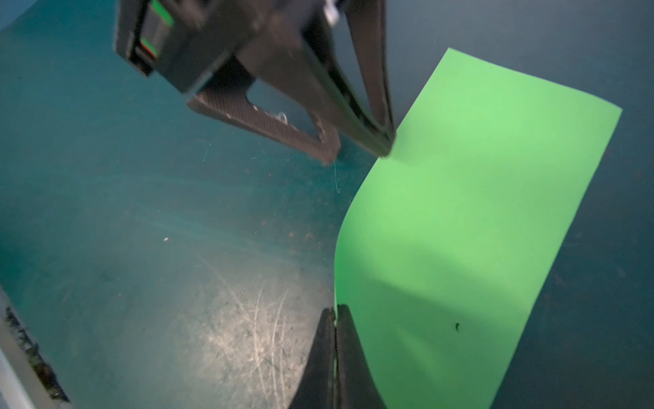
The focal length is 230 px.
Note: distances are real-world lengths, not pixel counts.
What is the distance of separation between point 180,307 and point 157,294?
0.021 meters

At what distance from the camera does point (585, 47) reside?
170mm

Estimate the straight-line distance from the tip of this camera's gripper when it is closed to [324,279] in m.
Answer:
0.048

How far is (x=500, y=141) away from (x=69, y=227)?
33.4 centimetres

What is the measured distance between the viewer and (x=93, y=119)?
232mm

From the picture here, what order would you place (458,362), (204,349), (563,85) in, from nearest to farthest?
(458,362) → (204,349) → (563,85)

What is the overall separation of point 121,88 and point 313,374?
318 mm

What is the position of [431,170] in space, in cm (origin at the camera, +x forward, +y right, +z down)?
(15.2, 6.8, -1.3)

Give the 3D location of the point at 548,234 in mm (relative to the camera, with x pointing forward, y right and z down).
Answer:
(130, 125, 23)

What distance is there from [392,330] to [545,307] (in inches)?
3.15

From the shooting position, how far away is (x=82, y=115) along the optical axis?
0.237 metres

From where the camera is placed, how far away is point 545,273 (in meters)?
0.125

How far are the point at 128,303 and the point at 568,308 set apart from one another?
26.5 centimetres

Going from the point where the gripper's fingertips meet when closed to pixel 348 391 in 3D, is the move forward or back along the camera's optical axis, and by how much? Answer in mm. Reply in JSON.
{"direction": "back", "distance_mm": 36}

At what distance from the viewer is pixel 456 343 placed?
0.395 feet

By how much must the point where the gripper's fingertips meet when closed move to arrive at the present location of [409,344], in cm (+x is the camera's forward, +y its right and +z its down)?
(2.9, 4.5, 2.7)

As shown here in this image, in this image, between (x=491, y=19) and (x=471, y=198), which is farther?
(x=491, y=19)

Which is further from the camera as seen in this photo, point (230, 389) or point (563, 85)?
point (563, 85)

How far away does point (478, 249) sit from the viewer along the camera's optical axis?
0.132 m

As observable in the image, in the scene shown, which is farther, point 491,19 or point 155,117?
point 155,117

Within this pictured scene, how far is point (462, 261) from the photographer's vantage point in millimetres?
132

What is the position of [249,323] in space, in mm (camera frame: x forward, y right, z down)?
(141, -48, 76)

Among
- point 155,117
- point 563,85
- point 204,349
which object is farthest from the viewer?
point 155,117

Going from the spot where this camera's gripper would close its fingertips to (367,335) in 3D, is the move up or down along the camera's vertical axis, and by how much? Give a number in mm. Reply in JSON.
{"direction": "down", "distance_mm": 25}

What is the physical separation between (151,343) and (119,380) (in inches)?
0.98

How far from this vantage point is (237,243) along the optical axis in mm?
160

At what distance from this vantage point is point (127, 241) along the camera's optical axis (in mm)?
175
